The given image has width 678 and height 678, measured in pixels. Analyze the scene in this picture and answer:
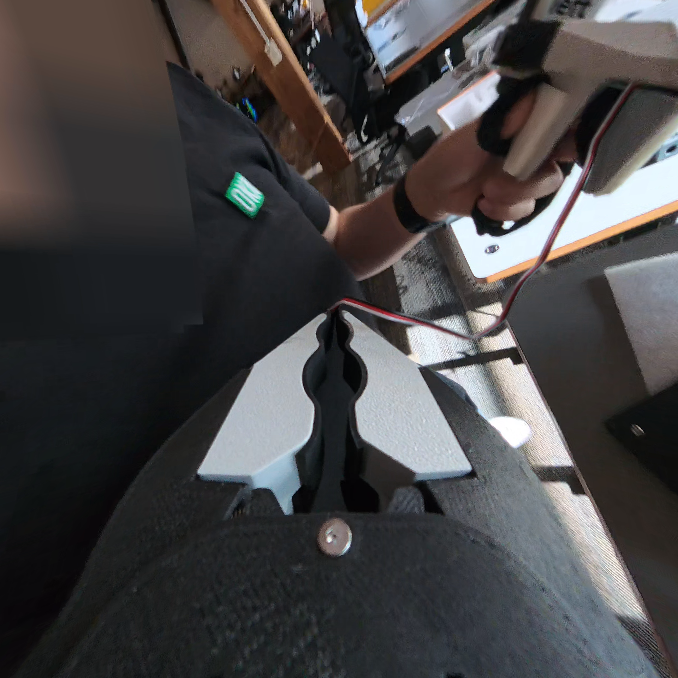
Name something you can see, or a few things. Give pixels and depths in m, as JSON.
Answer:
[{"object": "black shirt", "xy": [238, 275], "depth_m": 0.212}]

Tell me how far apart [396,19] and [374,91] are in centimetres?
45.7

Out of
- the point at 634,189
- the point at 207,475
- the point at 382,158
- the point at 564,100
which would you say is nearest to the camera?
the point at 207,475

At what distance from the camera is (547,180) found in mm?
186

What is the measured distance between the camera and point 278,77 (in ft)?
7.962

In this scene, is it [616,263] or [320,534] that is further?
[616,263]

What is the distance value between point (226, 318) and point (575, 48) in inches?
8.57

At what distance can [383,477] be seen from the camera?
0.069 meters

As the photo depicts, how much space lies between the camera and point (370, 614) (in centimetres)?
4.2

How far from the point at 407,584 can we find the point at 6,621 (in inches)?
7.93

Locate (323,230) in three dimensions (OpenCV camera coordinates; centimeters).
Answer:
(-2.0, -14.1, 36.9)

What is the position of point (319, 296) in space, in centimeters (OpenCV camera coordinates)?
(-1.7, -3.7, 25.0)

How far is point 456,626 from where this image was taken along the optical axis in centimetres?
4.1

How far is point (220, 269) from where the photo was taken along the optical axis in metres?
0.205

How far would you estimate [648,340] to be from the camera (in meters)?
0.212

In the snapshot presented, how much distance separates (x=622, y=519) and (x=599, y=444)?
0.046 m

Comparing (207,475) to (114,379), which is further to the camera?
(114,379)

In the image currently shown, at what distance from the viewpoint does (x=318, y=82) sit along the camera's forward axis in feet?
16.077
